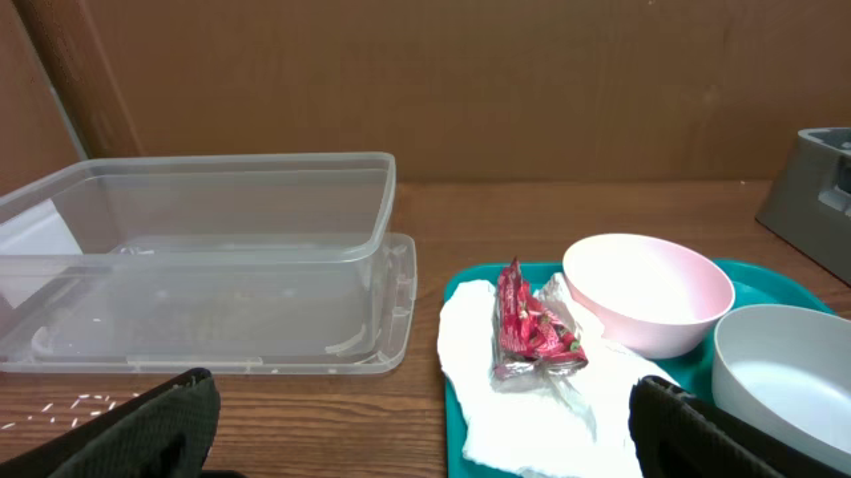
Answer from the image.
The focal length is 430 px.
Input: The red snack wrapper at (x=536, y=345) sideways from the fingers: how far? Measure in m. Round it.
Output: right 0.08 m
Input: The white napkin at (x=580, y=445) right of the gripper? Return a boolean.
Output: true
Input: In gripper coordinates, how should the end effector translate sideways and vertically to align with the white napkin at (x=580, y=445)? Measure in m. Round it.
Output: right 0.09 m, then down 0.14 m
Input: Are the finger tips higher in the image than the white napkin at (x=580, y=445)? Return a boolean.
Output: true
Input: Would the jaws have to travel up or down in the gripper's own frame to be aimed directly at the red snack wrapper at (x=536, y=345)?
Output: down
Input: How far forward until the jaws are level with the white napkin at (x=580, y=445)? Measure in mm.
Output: 98 mm
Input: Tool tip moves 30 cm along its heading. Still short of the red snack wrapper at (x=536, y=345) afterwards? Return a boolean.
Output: false
